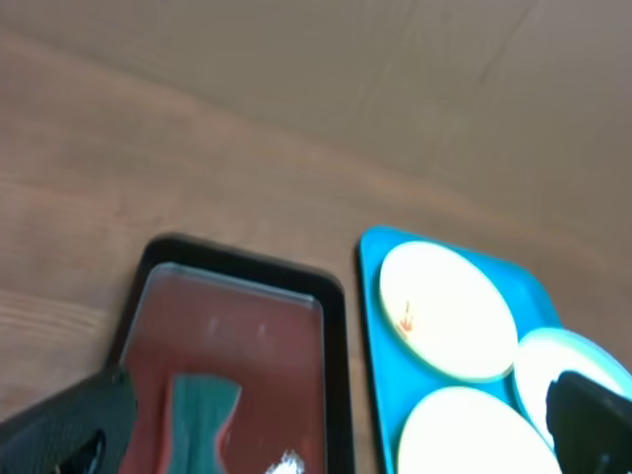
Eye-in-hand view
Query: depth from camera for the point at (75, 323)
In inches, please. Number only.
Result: 13.6
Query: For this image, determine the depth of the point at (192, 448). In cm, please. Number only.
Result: 31.1
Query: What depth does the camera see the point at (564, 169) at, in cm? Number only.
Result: 70.5
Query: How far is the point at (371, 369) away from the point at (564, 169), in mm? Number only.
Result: 527
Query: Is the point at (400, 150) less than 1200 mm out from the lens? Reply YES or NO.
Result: YES
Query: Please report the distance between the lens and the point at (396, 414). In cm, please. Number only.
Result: 39.7
